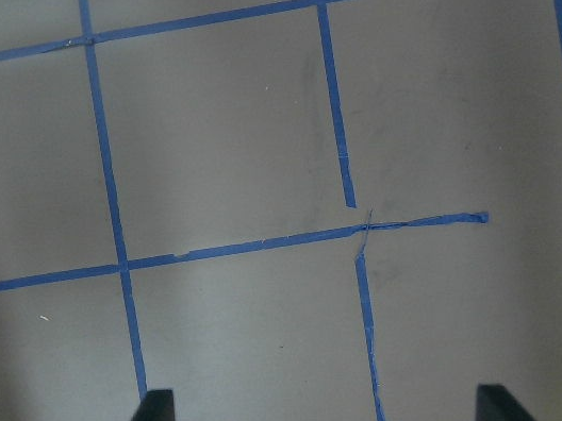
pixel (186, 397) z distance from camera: 20 inches
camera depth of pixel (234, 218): 20 inches
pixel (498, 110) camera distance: 20 inches
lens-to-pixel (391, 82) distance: 20 inches
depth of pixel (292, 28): 20 inches
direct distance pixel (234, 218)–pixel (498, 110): 11 inches
